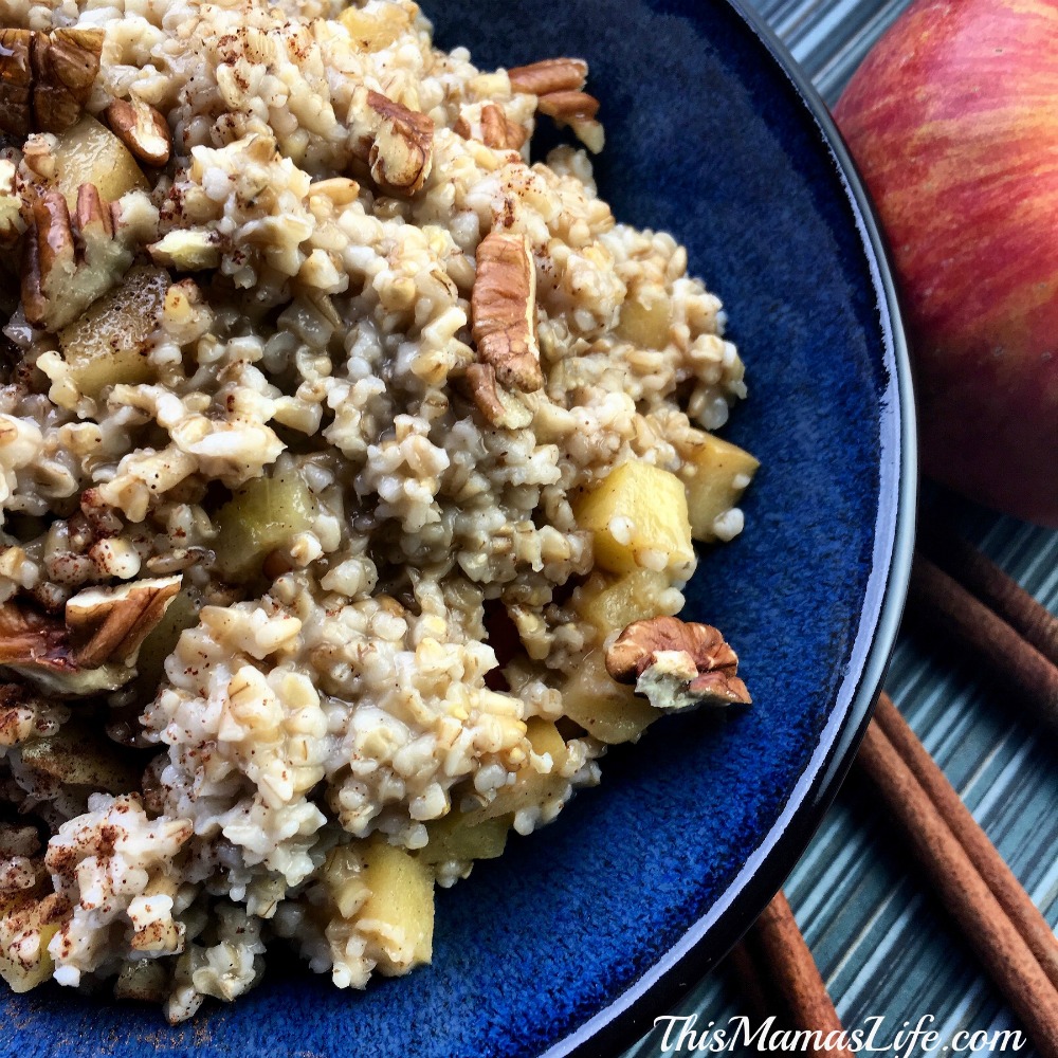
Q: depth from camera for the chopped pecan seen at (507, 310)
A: About 22.1 cm
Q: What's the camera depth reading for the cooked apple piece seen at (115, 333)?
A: About 21.2 cm
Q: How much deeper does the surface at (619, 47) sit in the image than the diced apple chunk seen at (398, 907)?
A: About 4.8 cm
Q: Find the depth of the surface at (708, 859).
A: About 21.9 cm
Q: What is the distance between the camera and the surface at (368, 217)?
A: About 22.0 cm
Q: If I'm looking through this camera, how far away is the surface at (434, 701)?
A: About 21.1 cm
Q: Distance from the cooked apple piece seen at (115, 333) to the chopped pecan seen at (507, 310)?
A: About 5.2 cm
